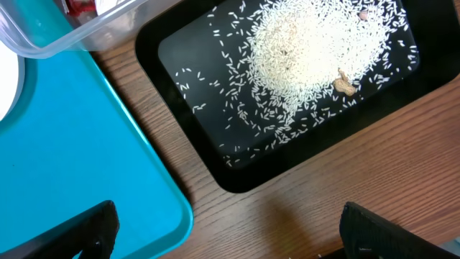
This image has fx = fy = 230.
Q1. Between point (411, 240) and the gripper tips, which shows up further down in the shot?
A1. point (411, 240)

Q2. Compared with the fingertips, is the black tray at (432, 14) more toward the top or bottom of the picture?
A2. top

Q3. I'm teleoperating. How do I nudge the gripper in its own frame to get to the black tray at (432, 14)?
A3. right 19.8 centimetres; up 7.9 centimetres; forward 18.1 centimetres

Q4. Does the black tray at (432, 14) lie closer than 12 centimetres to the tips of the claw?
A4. no

